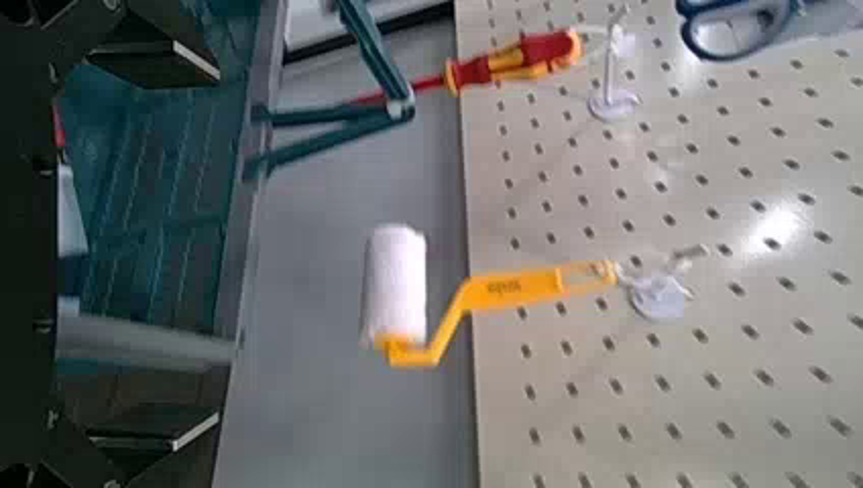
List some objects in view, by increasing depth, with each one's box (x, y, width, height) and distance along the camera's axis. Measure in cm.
- yellow paint roller: [360, 224, 257, 144], 26.9 cm
- white plastic hook: [619, 246, 89, 75], 30.7 cm
- beige pegboard: [456, 0, 407, 488], 32.2 cm
- white plastic hook: [588, 4, 53, 118], 37.8 cm

